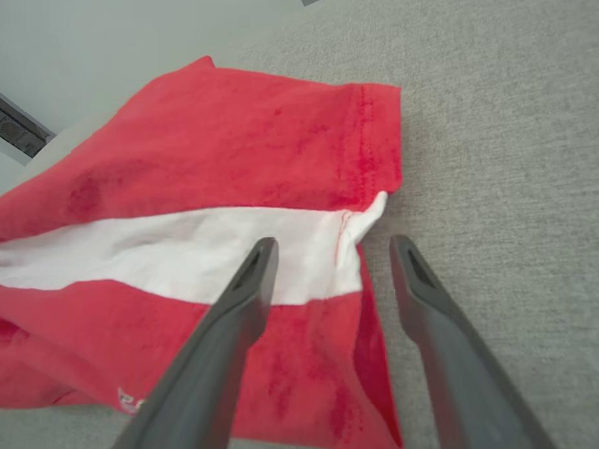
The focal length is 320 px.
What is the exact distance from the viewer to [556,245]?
0.322ft

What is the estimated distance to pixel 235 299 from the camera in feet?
0.277

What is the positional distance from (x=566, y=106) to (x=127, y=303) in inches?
7.96

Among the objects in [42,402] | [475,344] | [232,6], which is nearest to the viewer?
[475,344]

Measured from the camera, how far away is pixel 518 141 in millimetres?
121

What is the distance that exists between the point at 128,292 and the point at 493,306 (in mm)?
149

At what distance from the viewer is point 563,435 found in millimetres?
79

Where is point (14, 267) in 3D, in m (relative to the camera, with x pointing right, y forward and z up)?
(-0.169, 0.197, -0.026)

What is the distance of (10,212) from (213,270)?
0.140m

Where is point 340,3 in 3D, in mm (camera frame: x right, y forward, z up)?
(37, 278, 197)

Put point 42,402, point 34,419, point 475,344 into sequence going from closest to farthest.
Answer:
point 475,344
point 42,402
point 34,419

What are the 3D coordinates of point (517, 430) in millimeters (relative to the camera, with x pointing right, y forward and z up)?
(36, 50, -34)

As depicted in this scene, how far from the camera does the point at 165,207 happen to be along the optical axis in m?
0.153

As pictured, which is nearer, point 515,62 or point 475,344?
point 475,344

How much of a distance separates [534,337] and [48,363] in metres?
0.199

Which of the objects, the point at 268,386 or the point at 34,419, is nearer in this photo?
the point at 268,386

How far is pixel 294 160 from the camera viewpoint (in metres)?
0.140

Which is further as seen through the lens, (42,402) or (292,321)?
(42,402)

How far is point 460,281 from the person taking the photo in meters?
0.108

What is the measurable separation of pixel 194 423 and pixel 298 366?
5.7 centimetres

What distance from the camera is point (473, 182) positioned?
12.2 cm

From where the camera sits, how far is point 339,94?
0.467 ft

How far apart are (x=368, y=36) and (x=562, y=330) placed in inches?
8.14
